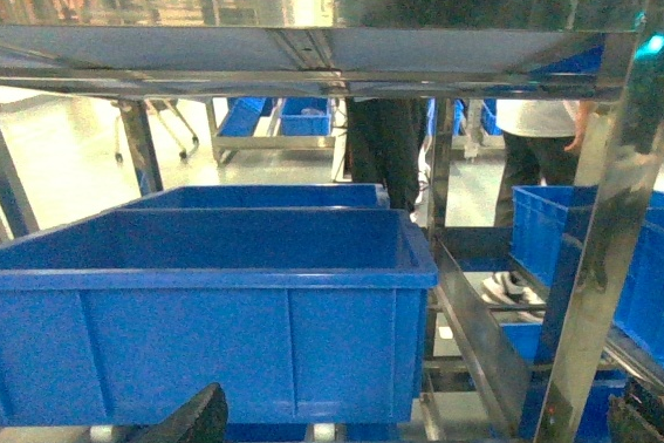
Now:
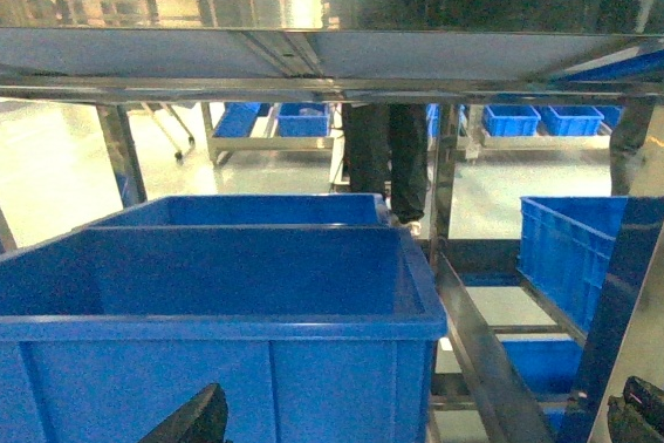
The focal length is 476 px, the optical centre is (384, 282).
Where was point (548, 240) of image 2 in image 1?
[537, 226]
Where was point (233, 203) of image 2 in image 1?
[244, 192]
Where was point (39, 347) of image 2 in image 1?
[95, 295]
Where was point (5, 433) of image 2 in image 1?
[63, 370]
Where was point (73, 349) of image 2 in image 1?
[123, 297]
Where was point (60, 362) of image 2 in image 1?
[112, 308]
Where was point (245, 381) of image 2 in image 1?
[267, 325]
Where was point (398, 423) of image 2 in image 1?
[397, 364]
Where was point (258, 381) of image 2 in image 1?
[278, 325]
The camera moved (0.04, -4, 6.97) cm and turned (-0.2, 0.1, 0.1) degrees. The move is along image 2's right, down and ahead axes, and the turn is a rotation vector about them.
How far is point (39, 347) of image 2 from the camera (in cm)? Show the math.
Match in image 1: (95, 295)
Lens distortion: small
Without the rotation = (95, 295) rotated by (0.2, -0.1, -0.1) degrees = (94, 294)
Disparity in x = 94 - 39 = 55 px
Pixels from centre = 94 - 384 = -290 px
Depth = (focal length · move right - pixels from centre · move ahead) / disparity = (476 · 0.04 - (-290) · 6.97) / 55 = (19.04 - (-2021.3)) / 55 = 2040.34 / 55 = 37.1 cm
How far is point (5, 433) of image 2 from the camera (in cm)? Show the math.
Match in image 1: (63, 370)
Lens distortion: small
Without the rotation = (63, 370) rotated by (0.2, -0.1, -0.1) degrees = (62, 369)
Disparity in y = 369 - 433 = -64 px
Pixels from centre = 369 - 282 = 87 px
Depth = (focal length · move down - pixels from centre · move ahead) / disparity = (476 · (-4) - 87 · 6.97) / (-64) = (-1904 - 606.39) / (-64) = -2510.39 / (-64) = 39.2 cm
